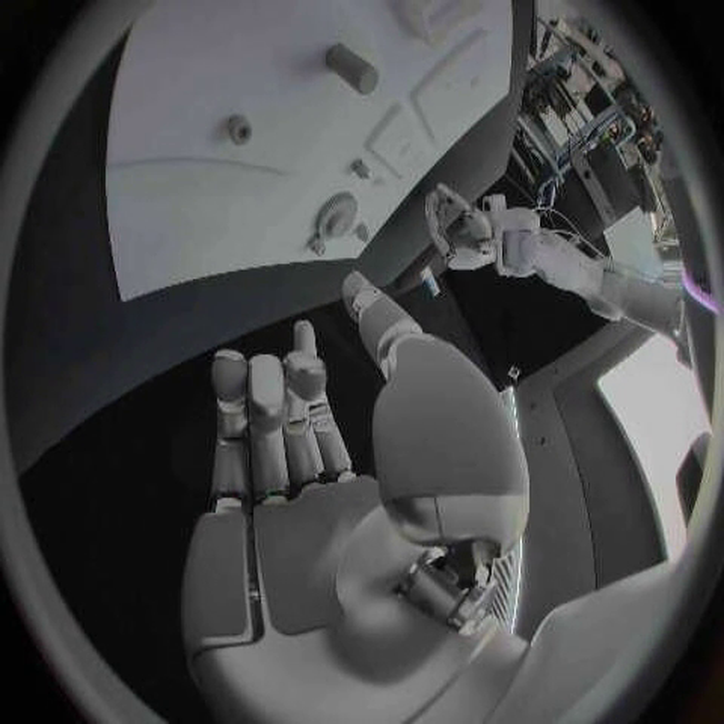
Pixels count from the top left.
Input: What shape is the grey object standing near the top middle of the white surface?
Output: It is shaped like a cylinder.
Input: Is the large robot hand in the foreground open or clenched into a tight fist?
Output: The hand is open, with its fingers not clenched into a fist.
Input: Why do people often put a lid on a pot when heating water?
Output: A lid keeps the heat in, so the water boils sooner.
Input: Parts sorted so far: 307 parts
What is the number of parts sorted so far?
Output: 307 parts
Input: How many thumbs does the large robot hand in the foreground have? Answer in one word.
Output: One
Input: What distance is there between the surface at column 501, row 297 and the spot at column 196, row 211?
Output: Approximately 3.40 m.
